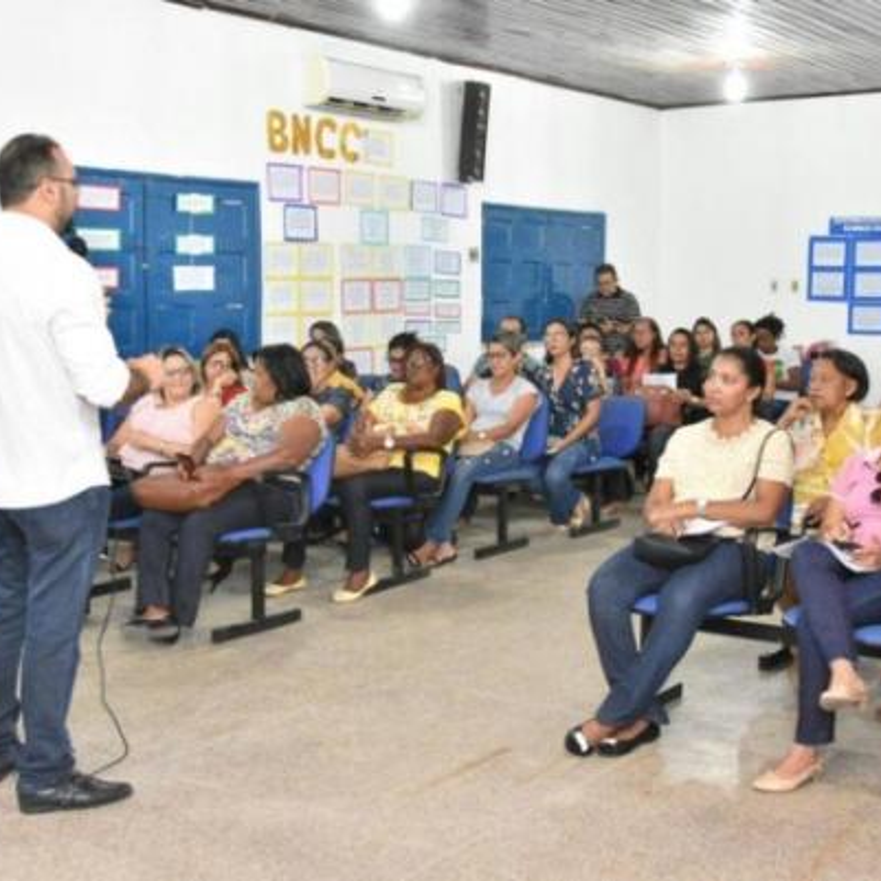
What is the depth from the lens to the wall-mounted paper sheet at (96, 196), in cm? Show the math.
Edges: (78, 196), (121, 199)
True span across the line of sight ≈ 23.4 cm
Span in pixels = √((121 − 78)² + (199 − 196)²) = 43 px
Focal length ≈ 1330 px
Depth = focal length × true span ÷ span in pixels = 1330 × 23.4 ÷ 43 = 723.8 cm
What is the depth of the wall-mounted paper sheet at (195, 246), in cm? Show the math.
Edges: (174, 244), (215, 244)
True span across the line of sight ≈ 24.3 cm
Span in pixels = 215 − 174 = 41 px
Depth = focal length × true span ÷ span in pixels = 1330 × 24.3 ÷ 41 = 788.3 cm
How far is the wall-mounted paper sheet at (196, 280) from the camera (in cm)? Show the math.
Edges: (172, 278), (215, 278)
True span across the line of sight ≈ 25.9 cm
Span in pixels = 215 − 172 = 43 px
Depth = focal length × true span ÷ span in pixels = 1330 × 25.9 ÷ 43 = 801.1 cm
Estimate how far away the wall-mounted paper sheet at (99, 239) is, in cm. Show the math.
Edges: (77, 235), (121, 235)
True span across the line of sight ≈ 24.5 cm
Span in pixels = 121 − 77 = 44 px
Depth = focal length × true span ÷ span in pixels = 1330 × 24.5 ÷ 44 = 740.6 cm
